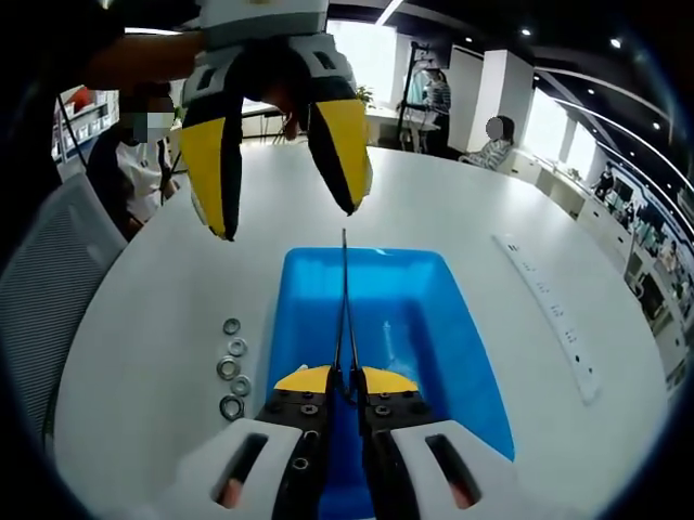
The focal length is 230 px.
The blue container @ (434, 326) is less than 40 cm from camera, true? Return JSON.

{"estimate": true}

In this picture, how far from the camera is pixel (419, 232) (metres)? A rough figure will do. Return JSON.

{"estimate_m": 0.29}

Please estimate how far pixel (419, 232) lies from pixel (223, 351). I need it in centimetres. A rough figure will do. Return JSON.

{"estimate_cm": 26}

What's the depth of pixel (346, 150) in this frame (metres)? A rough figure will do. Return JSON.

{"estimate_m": 0.07}

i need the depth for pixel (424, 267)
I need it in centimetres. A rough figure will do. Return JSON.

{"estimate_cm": 18}

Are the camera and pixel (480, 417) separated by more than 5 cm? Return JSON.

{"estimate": true}

